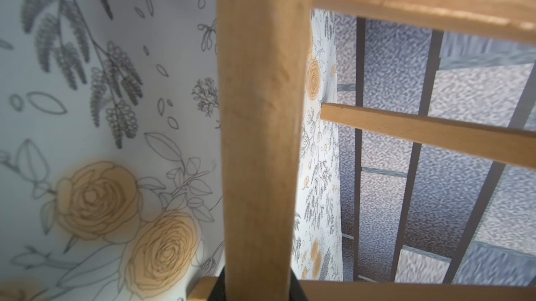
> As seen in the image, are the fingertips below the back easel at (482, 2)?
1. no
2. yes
2
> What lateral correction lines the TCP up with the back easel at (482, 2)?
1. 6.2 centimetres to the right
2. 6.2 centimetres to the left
1
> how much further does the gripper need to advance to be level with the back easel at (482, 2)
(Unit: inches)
0.2 inches
